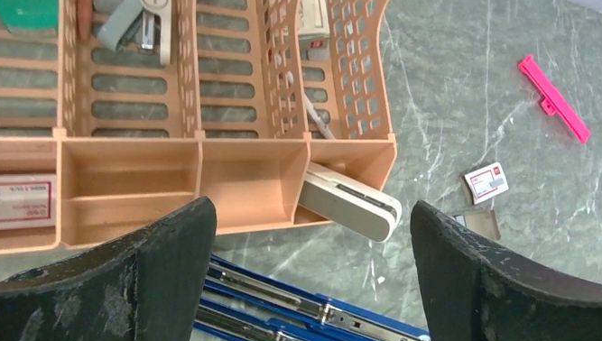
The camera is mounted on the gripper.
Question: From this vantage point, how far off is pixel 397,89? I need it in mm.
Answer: Maybe 461 mm.

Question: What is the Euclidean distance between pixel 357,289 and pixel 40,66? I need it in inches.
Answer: Approximately 13 in.

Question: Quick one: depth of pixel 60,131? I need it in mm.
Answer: Roughly 235 mm.

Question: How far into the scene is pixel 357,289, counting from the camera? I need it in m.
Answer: Somewhere near 0.39 m.

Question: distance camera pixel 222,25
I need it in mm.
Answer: I'd say 382 mm.

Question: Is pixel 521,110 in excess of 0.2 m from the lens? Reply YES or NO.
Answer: YES

